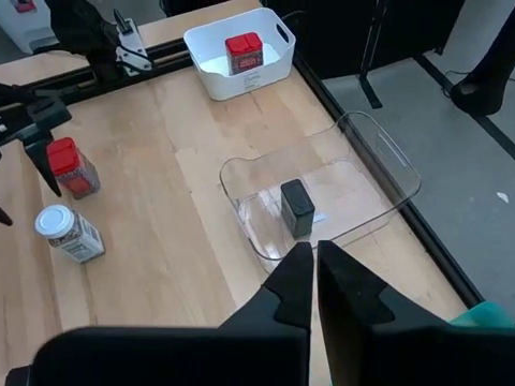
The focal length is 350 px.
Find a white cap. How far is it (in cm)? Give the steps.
Position in the image: (55, 220)
Edges: (42, 234), (68, 208)
Apparent size = sqrt((68 - 42)^2 + (234 - 208)^2) = 37 px
Actual size: about 4.5 cm
Distance = focal length * actual size / apparent size = 350 * 4.5 / 37 = 42.6 cm
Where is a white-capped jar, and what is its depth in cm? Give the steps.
Position in the image: (71, 235)
Edges: (59, 247), (83, 219)
Apparent size = sqrt((83 - 59)^2 + (247 - 219)^2) = 37 px
Actual size: about 4.8 cm
Distance = focal length * actual size / apparent size = 350 * 4.8 / 37 = 45.4 cm
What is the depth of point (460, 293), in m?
0.499
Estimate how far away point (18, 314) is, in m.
0.497
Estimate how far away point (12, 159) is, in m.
0.637
